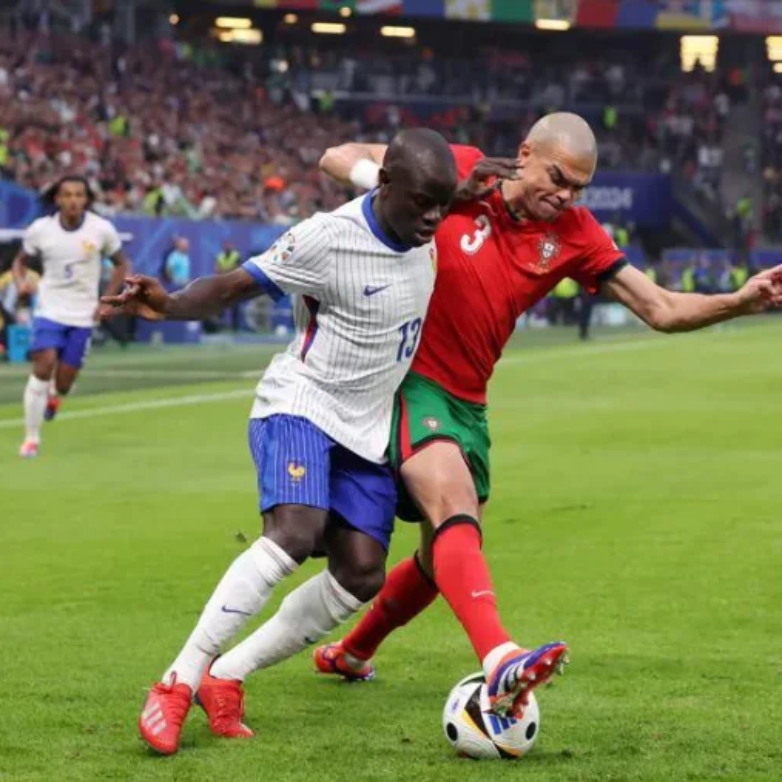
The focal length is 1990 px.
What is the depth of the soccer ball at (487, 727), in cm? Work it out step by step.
Opposite edges: (441, 715), (540, 715)
True size ≈ 31.2 cm
Size in the image = 540 − 441 = 99 px
Distance = focal length × true size ÷ size in the image = 1990 × 31.2 ÷ 99 = 627.2 cm
